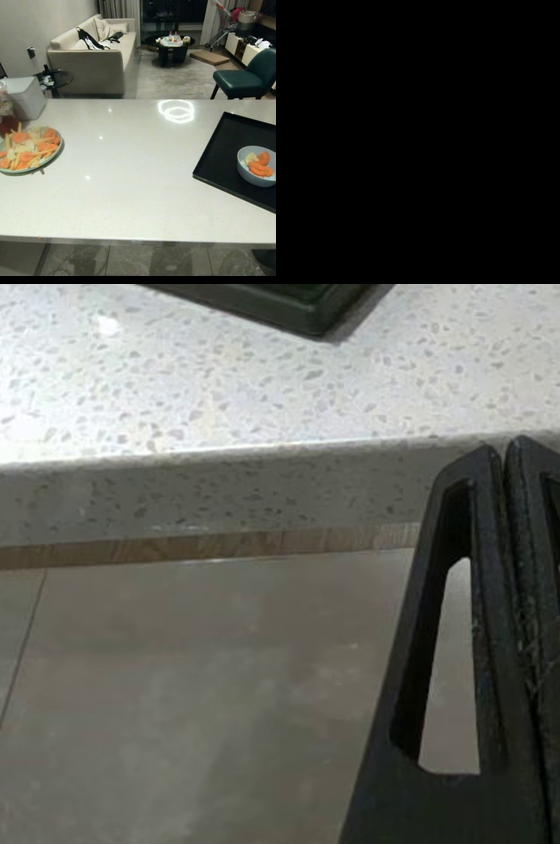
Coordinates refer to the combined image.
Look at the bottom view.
Question: Is point (245,774) at a shallower depth than point (53,369)? Yes or no?
Answer: no

Question: Is point (372,446) more than 0.37 m from where the picture was taken? Yes or no?
Answer: no

Question: Is it more than 0.16 m from the camera to point (464,358)? Yes or no?
Answer: yes

Question: Need depth of point (51,298) from the camera. No need to be exact.
Answer: roughly 0.33 m

Question: Tell me the distance between the camera and point (213,828). No need to be exact.
Answer: roughly 1.13 m

Question: what depth is point (248,837) at
No need to be exact.
Answer: roughly 1.11 m

Question: How far do you reckon point (464,358) is from point (53,369)? No need to be exact.
Answer: roughly 0.13 m

